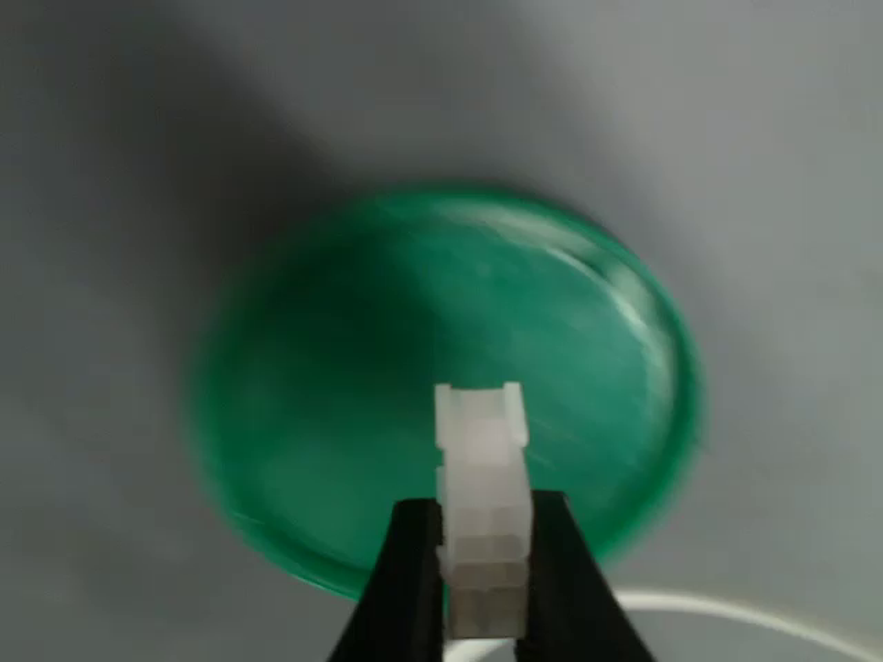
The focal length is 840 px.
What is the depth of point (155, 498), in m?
0.155
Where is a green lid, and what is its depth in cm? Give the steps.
Pixel: (333, 385)
Edges: (200, 424), (692, 345)
Size in the image = √((692 - 200)² + (424 - 345)²) = 498 px
Real size ≈ 8.5 cm
Distance from the camera = focal length · real size / size in the image = 840 · 8.5 / 498 = 14.3 cm
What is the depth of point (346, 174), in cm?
12.5
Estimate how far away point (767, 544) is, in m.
0.159
